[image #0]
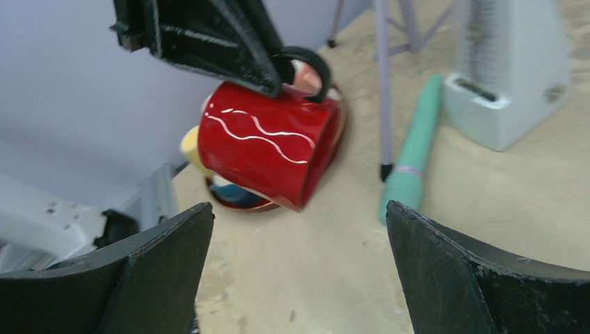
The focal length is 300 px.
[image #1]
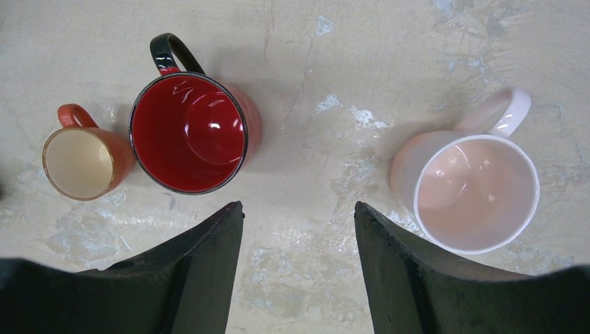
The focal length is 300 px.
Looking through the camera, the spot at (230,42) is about 28.4 cm away.
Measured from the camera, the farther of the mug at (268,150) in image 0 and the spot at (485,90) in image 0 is the spot at (485,90) in image 0.
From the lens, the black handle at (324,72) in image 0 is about 17.9 cm away.
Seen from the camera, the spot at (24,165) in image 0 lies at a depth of 60.6 cm.
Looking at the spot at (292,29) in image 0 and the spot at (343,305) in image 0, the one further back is the spot at (292,29) in image 0.
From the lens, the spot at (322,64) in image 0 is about 17.8 cm away.
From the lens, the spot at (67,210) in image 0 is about 39.5 cm away.
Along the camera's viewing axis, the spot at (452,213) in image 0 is 33.9 cm out.
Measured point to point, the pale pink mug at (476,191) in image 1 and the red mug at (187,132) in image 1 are 28.0 cm apart.
